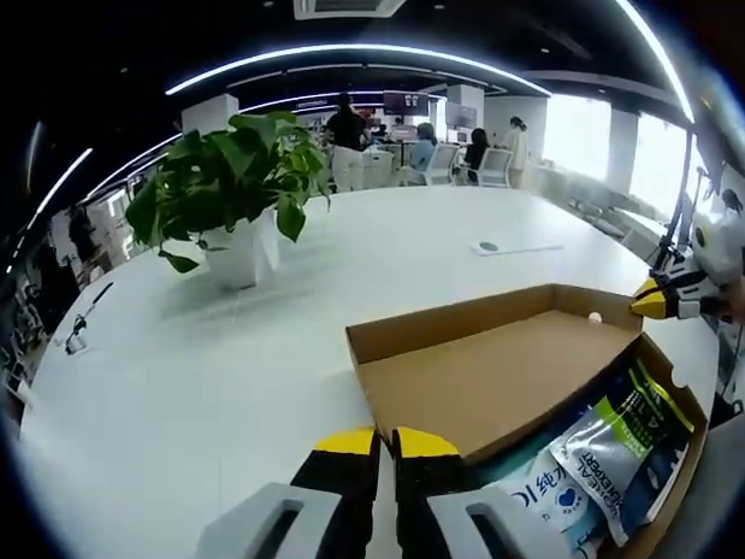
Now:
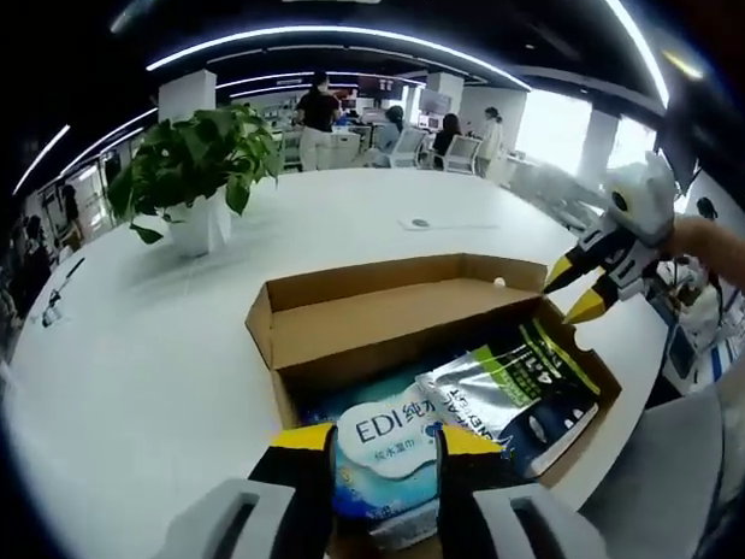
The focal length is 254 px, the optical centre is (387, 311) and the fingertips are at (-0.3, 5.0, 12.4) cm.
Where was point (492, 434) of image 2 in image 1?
[620, 492]
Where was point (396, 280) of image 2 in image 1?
[492, 319]
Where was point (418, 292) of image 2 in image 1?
[513, 332]
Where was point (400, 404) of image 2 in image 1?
[533, 477]
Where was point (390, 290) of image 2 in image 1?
[486, 332]
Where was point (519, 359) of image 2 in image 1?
[632, 407]
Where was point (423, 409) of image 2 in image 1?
[555, 478]
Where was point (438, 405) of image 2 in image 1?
[572, 472]
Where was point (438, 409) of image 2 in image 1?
[573, 476]
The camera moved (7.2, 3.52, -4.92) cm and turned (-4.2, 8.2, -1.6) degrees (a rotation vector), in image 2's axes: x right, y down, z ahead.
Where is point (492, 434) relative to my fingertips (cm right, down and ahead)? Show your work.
Match in image 1: (620, 492)
Lens distortion: too large to triangulate
Depth by eye ≈ 16.8 cm
Right of the camera ≈ 8.1 cm
Down from the camera ≈ 9.5 cm
Offset = (right, down, depth) - fingertips = (8.1, 9.5, 16.8) - (-0.3, 5.0, 12.4) = (8.4, 4.5, 4.4) cm
Is that point where the fingertips would close? no
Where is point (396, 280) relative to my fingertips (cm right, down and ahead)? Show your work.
Match in image 1: (492, 319)
Lens distortion: too large to triangulate
Depth by eye ≈ 35.0 cm
Right of the camera = (x - centre x) * depth / focal length = (396 - 387) * 35.0 / 254 = 1.2 cm
Down from the camera = (y - centre y) * depth / focal length = (280 - 311) * 35.0 / 254 = -4.3 cm
Offset = (right, down, depth) - fingertips = (1.2, -4.3, 35.0) - (-0.3, 5.0, 12.4) = (1.5, -9.3, 22.6) cm
Is that point where the fingertips would close? no
